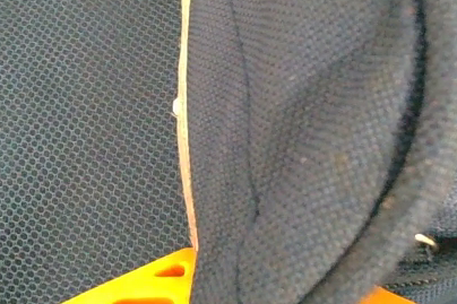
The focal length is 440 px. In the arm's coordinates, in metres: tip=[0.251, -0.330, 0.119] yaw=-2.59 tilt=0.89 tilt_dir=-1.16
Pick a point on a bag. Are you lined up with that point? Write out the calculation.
Bag: at (316, 96)
Going straight down, the gripper lands at: (224, 265)
Error right in the image: about 0.003 m
Error up in the image: about 0.017 m
Image right, in the arm's axes = (cos(yaw), sin(yaw)) = (cos(-2.59), sin(-2.59)) = (-0.852, -0.524)
Image up, in the arm's axes = (-sin(yaw), cos(yaw)) = (0.524, -0.852)
Move = error right * image right + error up * image up = 0.003 * (-0.852, -0.524) + 0.017 * (0.524, -0.852) = (0.006, -0.016) m
New position = tip + move = (0.251, -0.330) + (0.006, -0.016) = (0.257, -0.346) m
Distance to move = sqrt(0.006^2 + (-0.016)^2) = 0.017 m
Lined up (within 0.02 m)? 0.017 < 0.02, so yes
